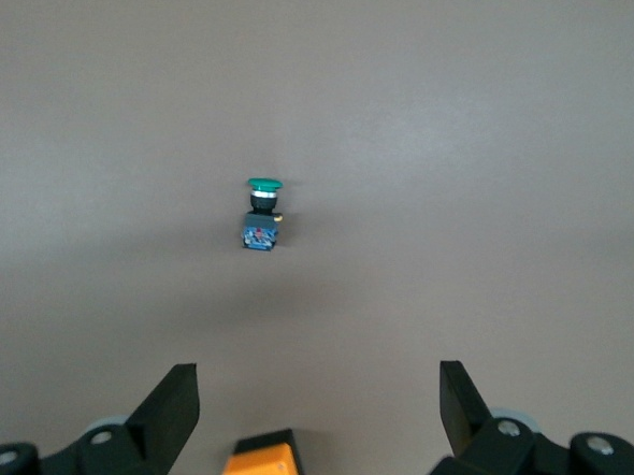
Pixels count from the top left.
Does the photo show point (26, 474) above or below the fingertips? Below
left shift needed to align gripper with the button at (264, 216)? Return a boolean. True
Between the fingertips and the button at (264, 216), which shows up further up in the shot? The button at (264, 216)
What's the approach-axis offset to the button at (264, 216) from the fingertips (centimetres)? 30.7 cm
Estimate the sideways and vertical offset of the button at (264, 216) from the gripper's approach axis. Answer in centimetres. 7.7 cm to the left, 2.7 cm up
